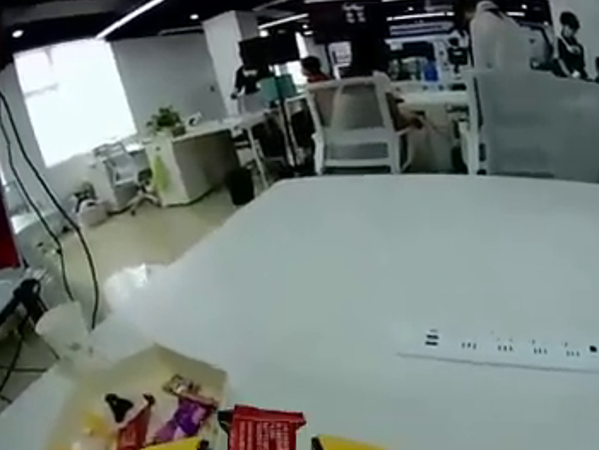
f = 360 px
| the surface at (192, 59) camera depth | 590 centimetres. |
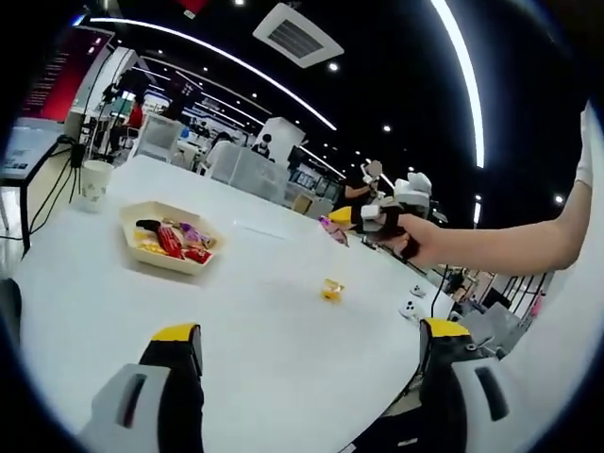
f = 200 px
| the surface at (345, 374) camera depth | 23 centimetres. |
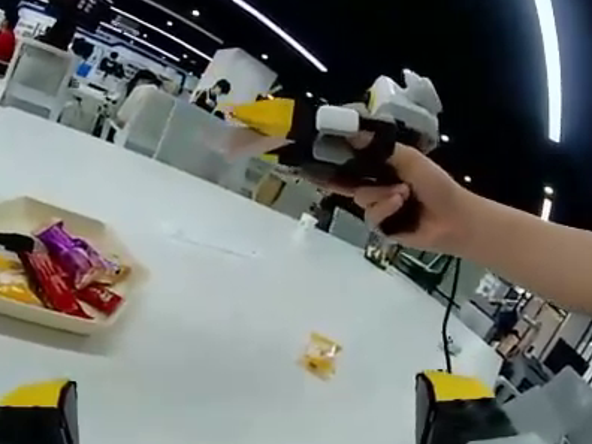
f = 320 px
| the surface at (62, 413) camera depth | 6 centimetres. |
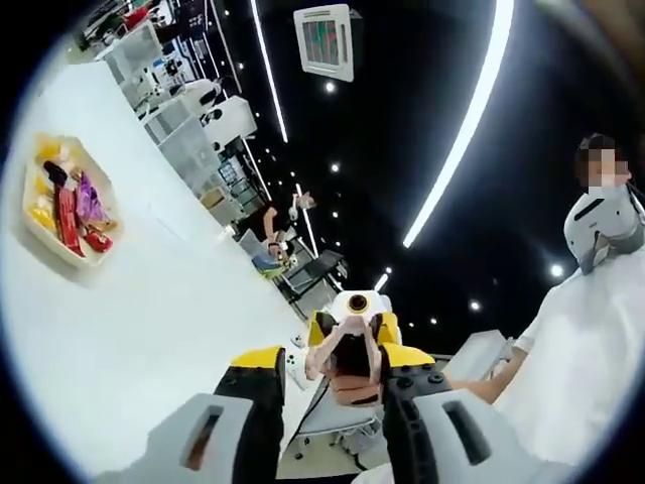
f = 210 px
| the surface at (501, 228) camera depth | 186 centimetres. |
